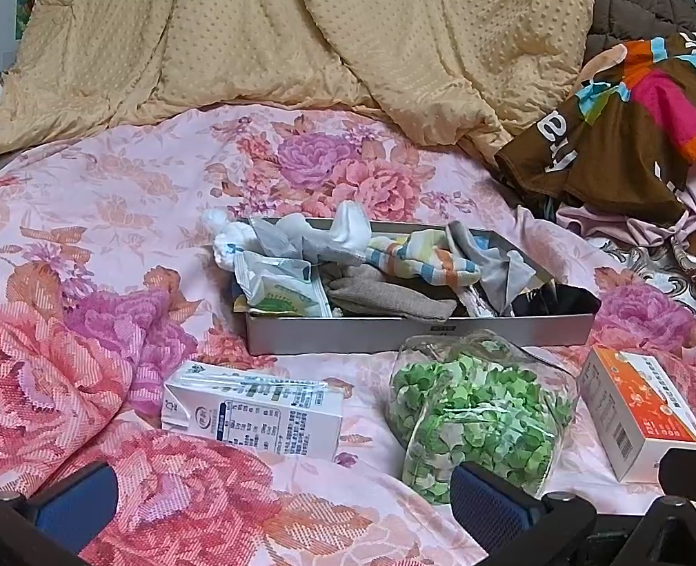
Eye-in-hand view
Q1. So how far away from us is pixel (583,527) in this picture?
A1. approx. 8.1 centimetres

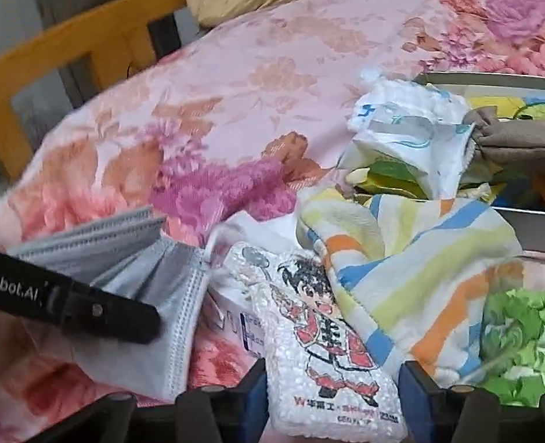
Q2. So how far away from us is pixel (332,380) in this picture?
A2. approx. 13.6 centimetres

